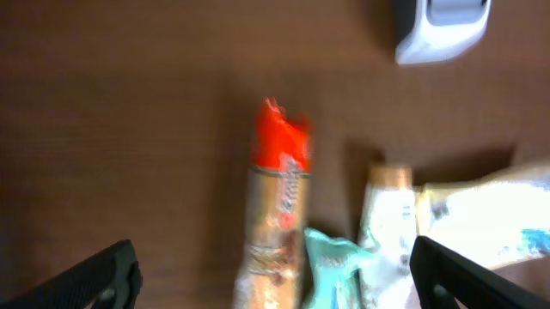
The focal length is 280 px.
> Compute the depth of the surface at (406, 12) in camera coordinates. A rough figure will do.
0.32 m.
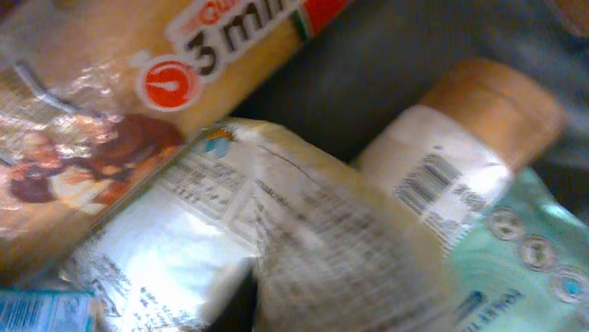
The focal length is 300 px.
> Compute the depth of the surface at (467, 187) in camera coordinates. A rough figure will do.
0.10 m.
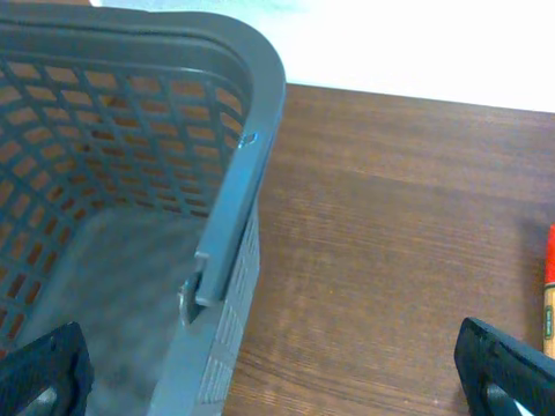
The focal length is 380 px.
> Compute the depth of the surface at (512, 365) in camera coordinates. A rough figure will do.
0.07 m.
